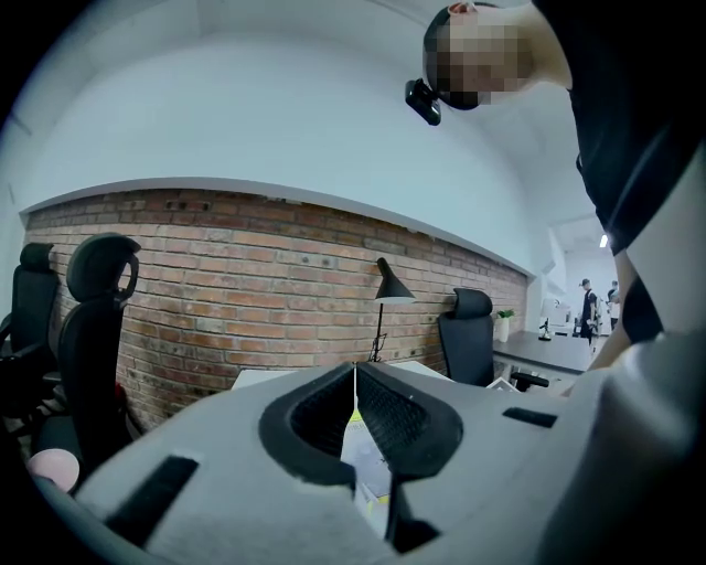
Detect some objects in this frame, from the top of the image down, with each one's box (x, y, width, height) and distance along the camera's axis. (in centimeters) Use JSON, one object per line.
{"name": "black desk lamp", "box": [368, 258, 48, 104], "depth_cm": 54.1}
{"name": "black office chair", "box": [438, 288, 110, 104], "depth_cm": 83.0}
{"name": "green potted plant", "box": [498, 309, 17, 34], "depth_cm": 109.7}

